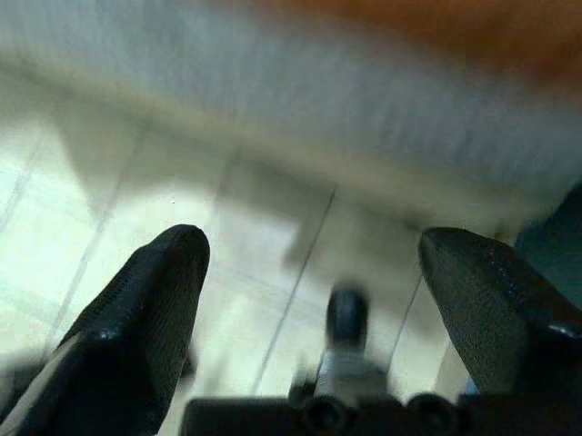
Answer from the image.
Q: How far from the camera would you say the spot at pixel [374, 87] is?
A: 9.9 inches
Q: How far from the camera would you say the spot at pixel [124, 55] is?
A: 13.3 inches
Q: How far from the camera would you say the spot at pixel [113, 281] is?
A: 2.8 inches
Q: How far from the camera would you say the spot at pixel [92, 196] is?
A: 28.0 inches
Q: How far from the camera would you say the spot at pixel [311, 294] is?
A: 25.6 inches
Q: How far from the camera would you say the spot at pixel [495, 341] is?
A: 2.7 inches
